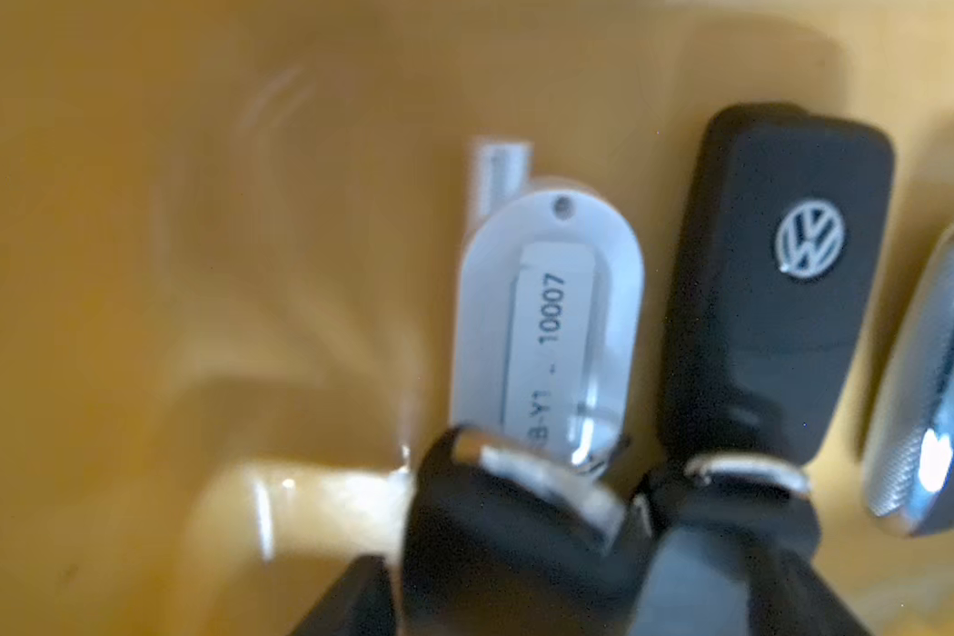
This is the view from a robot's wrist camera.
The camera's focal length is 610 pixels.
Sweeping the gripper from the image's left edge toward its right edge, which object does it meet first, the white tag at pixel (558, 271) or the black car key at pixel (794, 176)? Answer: the white tag
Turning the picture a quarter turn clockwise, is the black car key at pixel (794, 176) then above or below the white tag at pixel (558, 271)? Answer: below
